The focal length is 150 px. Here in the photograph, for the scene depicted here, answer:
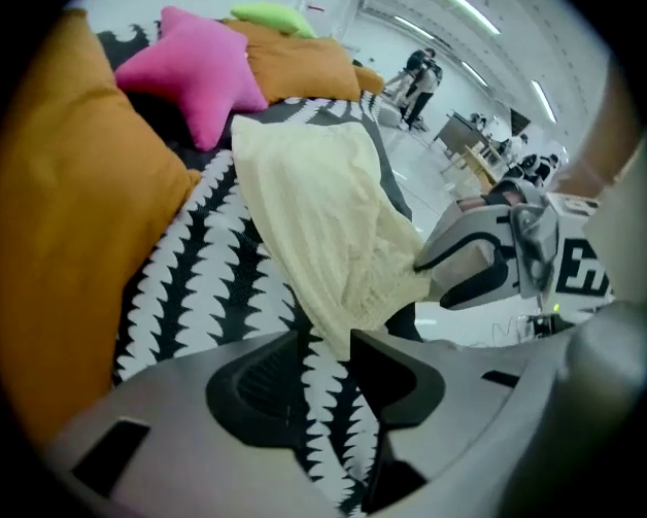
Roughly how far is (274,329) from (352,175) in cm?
23.2

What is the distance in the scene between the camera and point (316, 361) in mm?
138

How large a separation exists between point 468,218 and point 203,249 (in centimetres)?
26.5

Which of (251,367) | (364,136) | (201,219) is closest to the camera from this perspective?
(251,367)

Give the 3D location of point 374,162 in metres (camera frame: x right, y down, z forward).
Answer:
(0.099, -0.188, 0.267)

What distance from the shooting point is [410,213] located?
288mm

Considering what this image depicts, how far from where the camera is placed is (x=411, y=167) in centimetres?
135.5

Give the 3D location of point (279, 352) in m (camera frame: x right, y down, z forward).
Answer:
(-0.028, 0.061, 0.091)

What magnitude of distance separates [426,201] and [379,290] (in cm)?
140.2

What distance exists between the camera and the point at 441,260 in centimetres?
14.3

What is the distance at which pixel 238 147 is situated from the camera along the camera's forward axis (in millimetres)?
203

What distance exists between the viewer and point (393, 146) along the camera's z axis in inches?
56.62

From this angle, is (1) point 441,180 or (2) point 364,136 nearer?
(2) point 364,136

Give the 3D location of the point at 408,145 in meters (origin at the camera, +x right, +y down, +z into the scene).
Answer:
(1.138, -1.515, 1.660)

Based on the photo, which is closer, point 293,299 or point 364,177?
point 293,299

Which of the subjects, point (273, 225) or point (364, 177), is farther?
point (364, 177)

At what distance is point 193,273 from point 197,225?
0.059 meters

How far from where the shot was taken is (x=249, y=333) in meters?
0.132

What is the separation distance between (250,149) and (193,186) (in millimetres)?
104

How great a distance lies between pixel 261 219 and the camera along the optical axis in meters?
0.174

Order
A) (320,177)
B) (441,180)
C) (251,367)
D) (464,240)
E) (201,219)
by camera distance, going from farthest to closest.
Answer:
1. (441,180)
2. (320,177)
3. (201,219)
4. (464,240)
5. (251,367)

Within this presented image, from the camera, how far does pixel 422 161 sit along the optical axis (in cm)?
158.1

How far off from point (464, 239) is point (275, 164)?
9.49 inches
